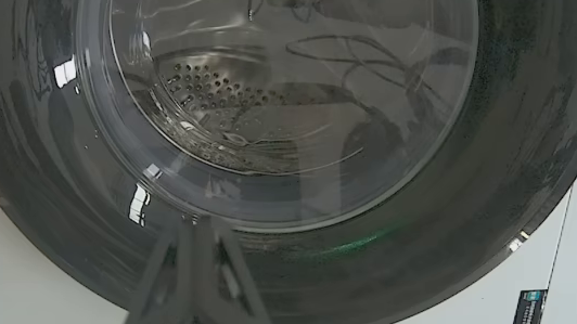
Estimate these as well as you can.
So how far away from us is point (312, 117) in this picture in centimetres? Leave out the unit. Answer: 41.0
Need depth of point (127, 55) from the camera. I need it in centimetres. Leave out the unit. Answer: 39.2
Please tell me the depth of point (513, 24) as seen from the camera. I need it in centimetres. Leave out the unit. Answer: 34.9
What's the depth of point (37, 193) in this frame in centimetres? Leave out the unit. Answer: 38.2
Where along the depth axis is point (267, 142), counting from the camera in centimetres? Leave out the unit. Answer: 42.0
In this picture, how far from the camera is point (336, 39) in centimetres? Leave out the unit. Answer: 38.6
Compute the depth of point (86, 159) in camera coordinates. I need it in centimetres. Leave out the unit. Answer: 38.7
